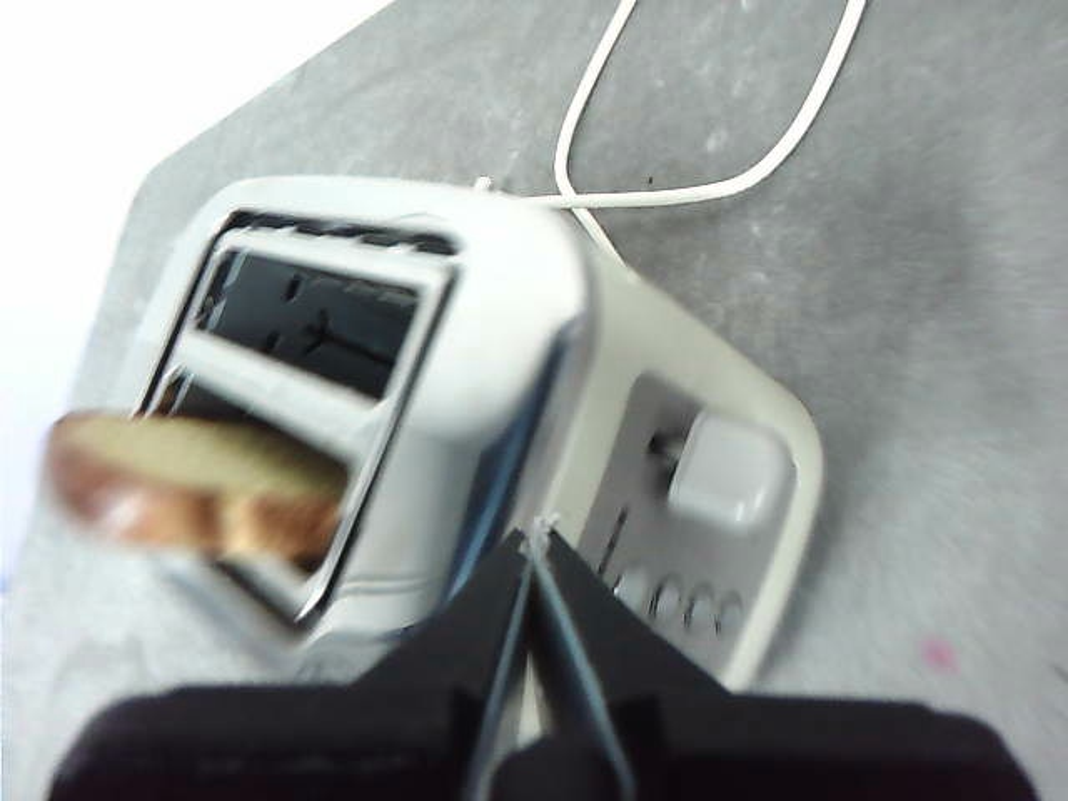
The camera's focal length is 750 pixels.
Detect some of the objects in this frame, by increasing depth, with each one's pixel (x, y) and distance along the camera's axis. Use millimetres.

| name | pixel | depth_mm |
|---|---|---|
| white toaster | [478, 371] | 178 |
| bread slice | [216, 489] | 199 |

